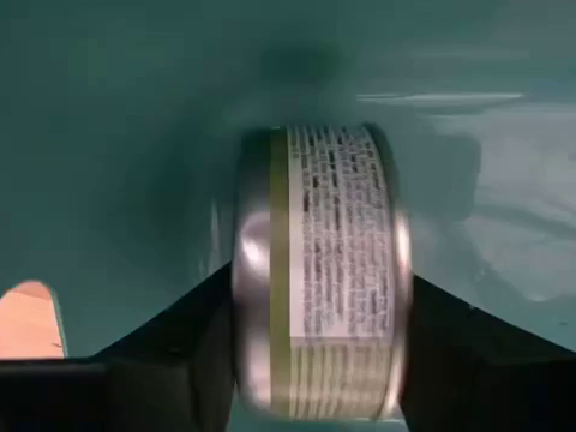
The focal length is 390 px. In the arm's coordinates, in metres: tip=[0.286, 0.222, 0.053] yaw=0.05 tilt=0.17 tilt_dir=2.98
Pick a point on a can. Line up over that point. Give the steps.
Can: pixel (315, 270)
Spot straight below the gripper: (314, 283)
Gap right in the picture ≈ 0.002 m
Gap up in the picture ≈ 0.019 m
Picture right, in the arm's axes = (cos(yaw), sin(yaw)) = (cos(0.05), sin(0.05)) = (0.999, 0.050)
Picture up, in the arm's axes = (-sin(yaw), cos(yaw)) = (-0.050, 0.999)
Move = gap right × picture right + gap up × picture up = 0.002 × (0.999, 0.050) + 0.019 × (-0.050, 0.999) = (0.001, 0.019) m
Goal = tip + move = (0.286, 0.222) + (0.001, 0.019) = (0.287, 0.241) m
Distance to move = √(0.001² + 0.019²) = 0.019 m
Already lined up (within 0.02 m)? 0.019 < 0.02, so yes
